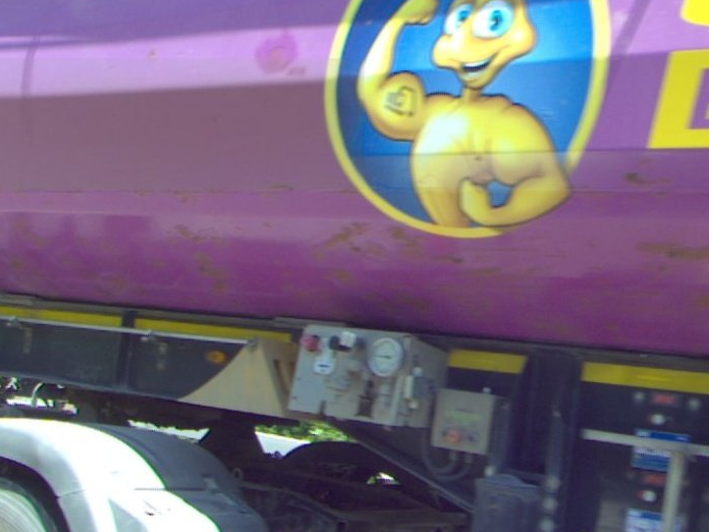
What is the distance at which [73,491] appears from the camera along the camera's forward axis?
10.0ft

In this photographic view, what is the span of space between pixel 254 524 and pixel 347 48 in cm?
121

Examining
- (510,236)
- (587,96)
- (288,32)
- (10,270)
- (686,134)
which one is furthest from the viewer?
(10,270)

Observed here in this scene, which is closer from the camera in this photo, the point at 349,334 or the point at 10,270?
the point at 349,334

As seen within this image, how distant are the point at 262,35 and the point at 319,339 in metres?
0.91

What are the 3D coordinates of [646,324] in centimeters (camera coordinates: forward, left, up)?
(252, -75, -14)

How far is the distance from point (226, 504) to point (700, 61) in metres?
1.59

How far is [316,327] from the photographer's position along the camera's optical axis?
343 centimetres

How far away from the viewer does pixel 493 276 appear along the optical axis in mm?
2699

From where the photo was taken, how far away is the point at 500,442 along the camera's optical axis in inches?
104

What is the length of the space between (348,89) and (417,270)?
505 millimetres

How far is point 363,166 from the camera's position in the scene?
107 inches

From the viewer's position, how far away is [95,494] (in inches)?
116

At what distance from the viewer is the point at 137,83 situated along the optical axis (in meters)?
3.23

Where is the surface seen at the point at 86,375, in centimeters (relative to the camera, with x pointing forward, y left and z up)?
(367, 93, -38)

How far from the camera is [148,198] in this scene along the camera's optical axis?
3.26 m

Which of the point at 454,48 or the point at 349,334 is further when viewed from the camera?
the point at 349,334

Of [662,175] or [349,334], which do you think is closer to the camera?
[662,175]

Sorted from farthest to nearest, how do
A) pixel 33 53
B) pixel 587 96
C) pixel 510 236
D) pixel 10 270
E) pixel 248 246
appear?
pixel 10 270 → pixel 33 53 → pixel 248 246 → pixel 510 236 → pixel 587 96

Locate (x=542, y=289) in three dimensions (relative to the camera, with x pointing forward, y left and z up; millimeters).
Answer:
(2637, -499, -59)

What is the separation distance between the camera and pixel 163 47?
3165mm

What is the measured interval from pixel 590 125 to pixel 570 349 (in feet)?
1.87

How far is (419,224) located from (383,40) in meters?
0.45
